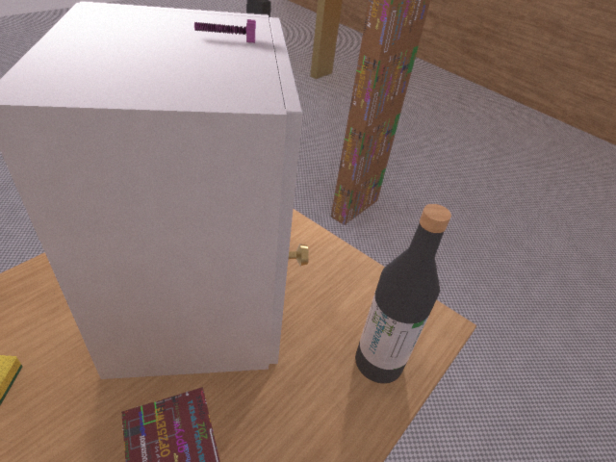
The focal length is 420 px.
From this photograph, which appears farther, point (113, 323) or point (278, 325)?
point (278, 325)

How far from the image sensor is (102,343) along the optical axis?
0.540 m

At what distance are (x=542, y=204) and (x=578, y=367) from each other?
1115 millimetres

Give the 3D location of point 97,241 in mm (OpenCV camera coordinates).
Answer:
(-212, 10, 427)

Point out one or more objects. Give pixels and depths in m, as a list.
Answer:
- bottle (402, 301): 0.511 m
- bolt (229, 29): 0.472 m

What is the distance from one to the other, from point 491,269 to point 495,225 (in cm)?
35.7

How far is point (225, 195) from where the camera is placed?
409 millimetres

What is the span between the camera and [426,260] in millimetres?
490

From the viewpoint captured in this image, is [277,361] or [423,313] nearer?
[423,313]

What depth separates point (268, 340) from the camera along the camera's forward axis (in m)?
0.581

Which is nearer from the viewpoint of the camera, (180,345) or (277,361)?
(180,345)

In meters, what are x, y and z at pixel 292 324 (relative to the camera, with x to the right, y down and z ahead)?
(-0.026, 0.154, 0.696)

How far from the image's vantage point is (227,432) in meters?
0.558

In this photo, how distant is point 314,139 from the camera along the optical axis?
9.134 feet

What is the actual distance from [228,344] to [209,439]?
0.221 metres

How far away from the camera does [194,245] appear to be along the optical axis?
0.448 m

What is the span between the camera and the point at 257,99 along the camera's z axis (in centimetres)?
37.7

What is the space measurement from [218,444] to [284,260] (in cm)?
26.4
